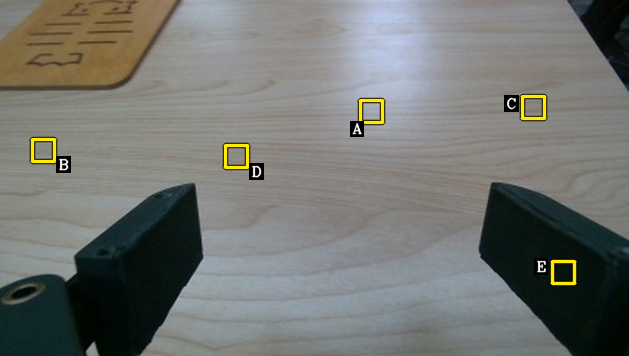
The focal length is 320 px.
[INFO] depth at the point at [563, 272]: 2.7 inches.
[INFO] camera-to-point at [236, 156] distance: 7.2 inches.
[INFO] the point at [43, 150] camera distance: 7.9 inches.
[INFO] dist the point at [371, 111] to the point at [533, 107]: 3.7 inches.
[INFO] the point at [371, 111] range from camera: 7.7 inches.
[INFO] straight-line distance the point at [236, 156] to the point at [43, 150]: 5.0 inches.
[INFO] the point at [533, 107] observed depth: 7.4 inches.
